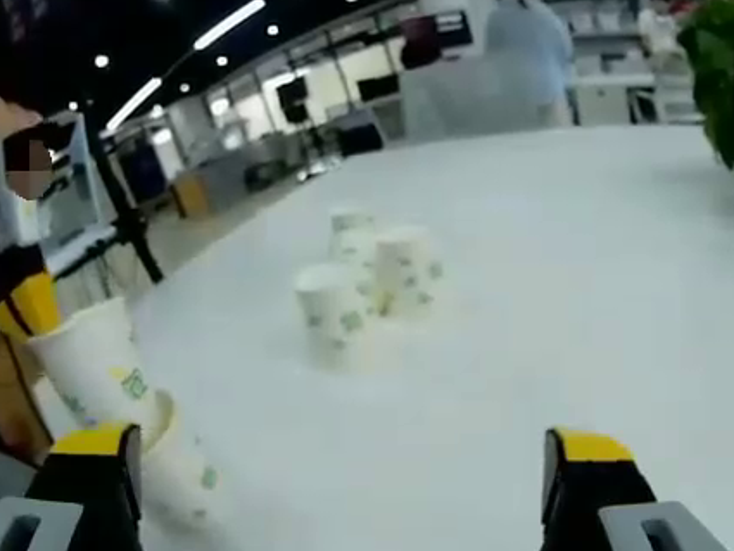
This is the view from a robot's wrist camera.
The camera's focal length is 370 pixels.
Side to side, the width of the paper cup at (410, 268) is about 2.4in.
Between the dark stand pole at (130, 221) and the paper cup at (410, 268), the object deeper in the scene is the dark stand pole.
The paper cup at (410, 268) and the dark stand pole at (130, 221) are 28.1in apart.
